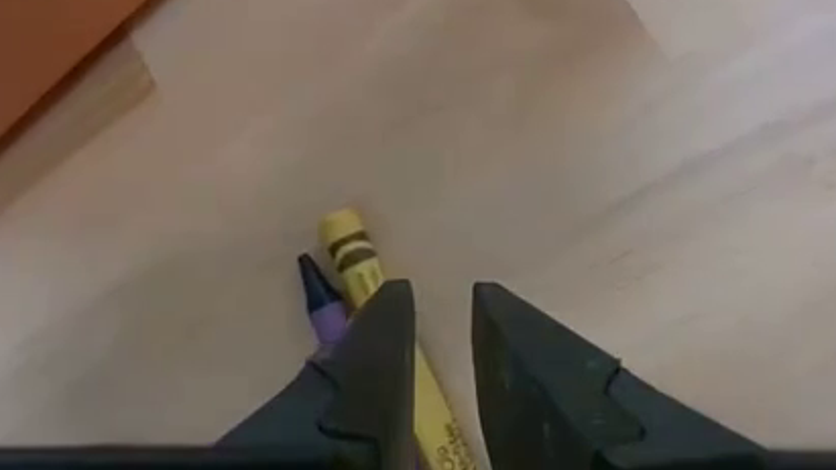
With the gripper fixed, is moving the purple crayon near (322, 296) to the right what it would take to align them? Yes or no? -> Yes.
Is the yellow crayon near (444, 440) positioned within 2 cm of the gripper's forward line of sight? Yes or no? -> No.
For reaching the yellow crayon near (444, 440), does the purple crayon near (322, 296) go up or down in the picture? -> Down.
Does a forward translation of 6 cm carry the gripper's fingertips past the point level with the purple crayon near (322, 296)? Yes or no? -> Yes.
